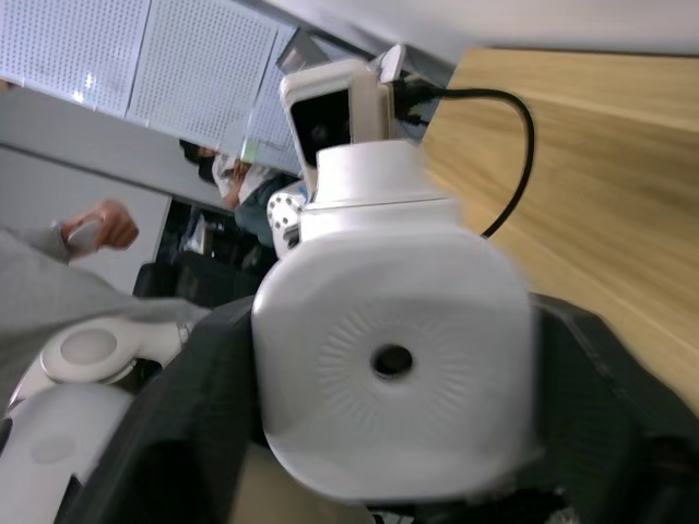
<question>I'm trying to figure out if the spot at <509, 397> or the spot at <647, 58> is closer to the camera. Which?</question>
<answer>spot at <509, 397></answer>
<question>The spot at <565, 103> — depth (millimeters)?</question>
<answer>447</answer>
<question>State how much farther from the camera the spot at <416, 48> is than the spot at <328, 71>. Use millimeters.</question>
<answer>773</answer>
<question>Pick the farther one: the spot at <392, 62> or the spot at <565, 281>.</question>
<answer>spot at <392, 62></answer>
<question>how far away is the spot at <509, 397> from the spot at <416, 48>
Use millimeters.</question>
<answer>1033</answer>
